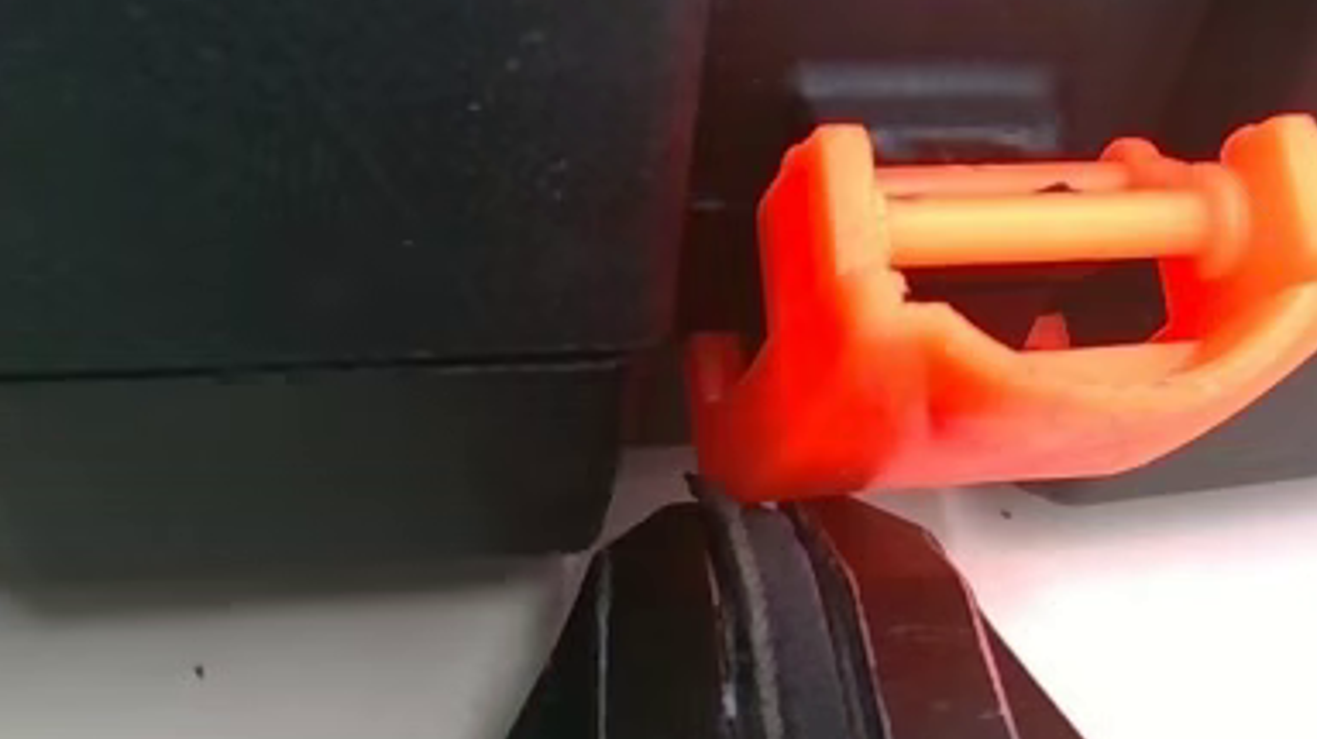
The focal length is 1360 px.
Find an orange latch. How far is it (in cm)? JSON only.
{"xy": [871, 386], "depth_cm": 6.5}
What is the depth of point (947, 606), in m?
0.070
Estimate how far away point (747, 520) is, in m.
0.076
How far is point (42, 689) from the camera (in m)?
0.091
